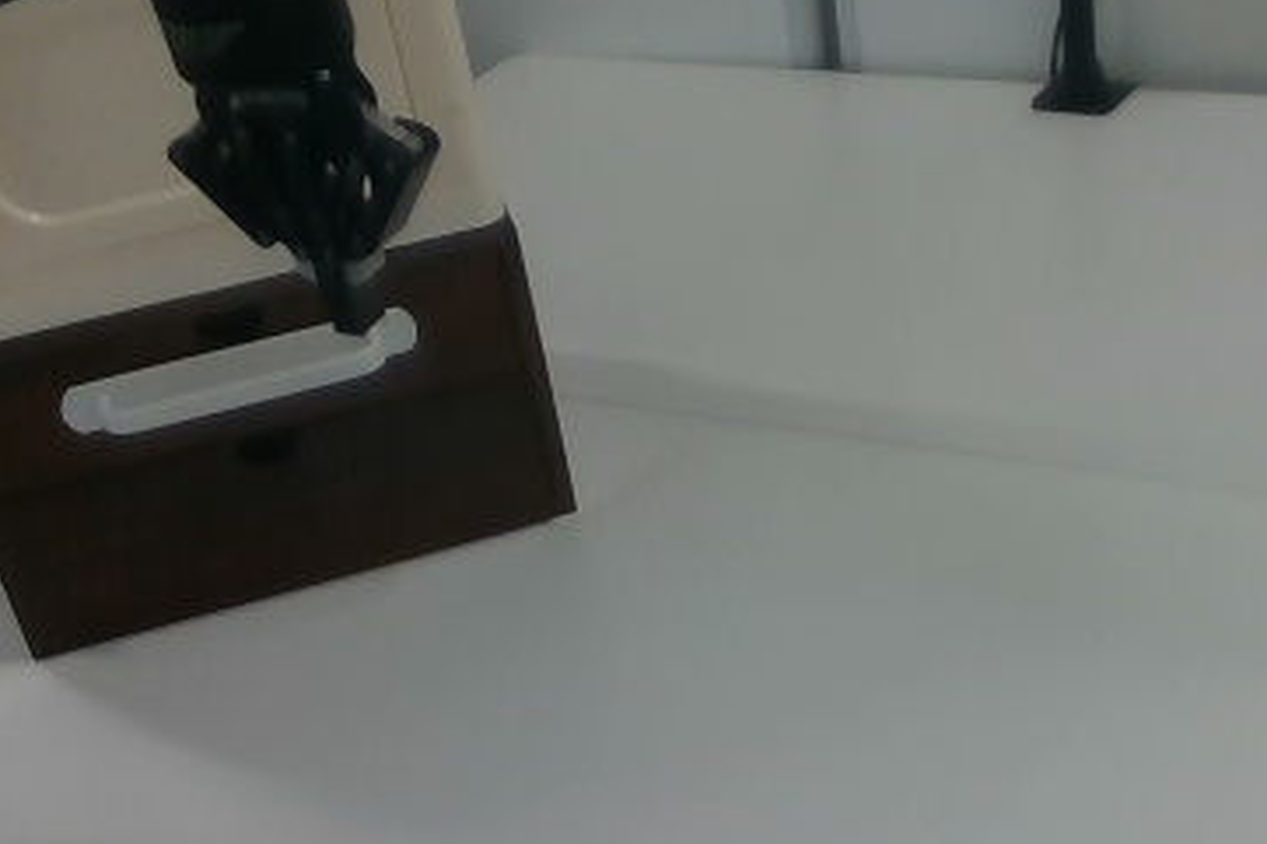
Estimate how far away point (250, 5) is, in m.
0.835
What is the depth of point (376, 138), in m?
0.880
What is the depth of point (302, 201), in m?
0.902
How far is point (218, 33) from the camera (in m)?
0.840
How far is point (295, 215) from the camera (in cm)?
91.5
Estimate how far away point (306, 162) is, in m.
0.888
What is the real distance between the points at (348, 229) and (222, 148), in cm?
6.7
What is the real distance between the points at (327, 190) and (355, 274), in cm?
4.5
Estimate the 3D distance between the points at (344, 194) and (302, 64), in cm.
7.0
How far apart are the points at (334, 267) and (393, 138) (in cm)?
7.7
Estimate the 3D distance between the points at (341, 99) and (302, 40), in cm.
3.0
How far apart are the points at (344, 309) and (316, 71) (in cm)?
11.7
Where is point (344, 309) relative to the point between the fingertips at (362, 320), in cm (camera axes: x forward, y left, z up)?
-1.5, 0.5, 0.3
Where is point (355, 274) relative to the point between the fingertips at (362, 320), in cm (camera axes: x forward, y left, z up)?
-2.5, -0.2, 1.7
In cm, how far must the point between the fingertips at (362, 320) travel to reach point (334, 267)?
3.5
